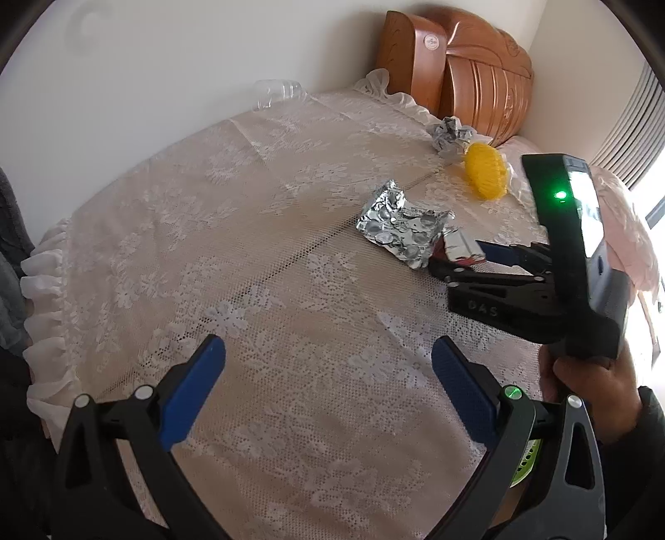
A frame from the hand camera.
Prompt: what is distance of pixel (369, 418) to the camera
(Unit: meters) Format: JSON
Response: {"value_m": 0.161}

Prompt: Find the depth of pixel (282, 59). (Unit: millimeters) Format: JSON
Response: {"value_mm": 313}

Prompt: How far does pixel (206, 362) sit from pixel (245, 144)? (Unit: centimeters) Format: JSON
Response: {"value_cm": 29.9}

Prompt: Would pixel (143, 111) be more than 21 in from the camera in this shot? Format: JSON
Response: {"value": false}

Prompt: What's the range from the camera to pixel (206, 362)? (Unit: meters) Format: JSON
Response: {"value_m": 0.093}

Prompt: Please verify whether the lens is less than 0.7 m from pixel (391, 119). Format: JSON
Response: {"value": true}

